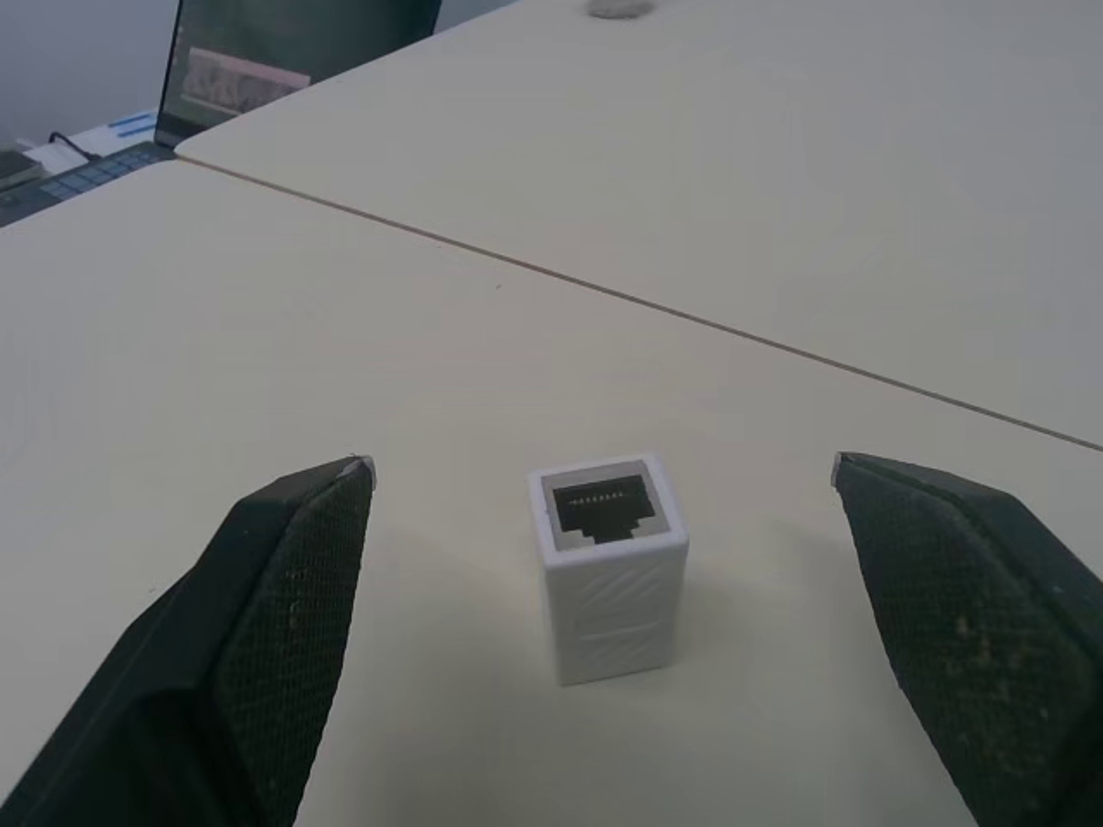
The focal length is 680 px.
Ignore everything else; how wide is the white coupler (centimeters)? Number only.
2.0
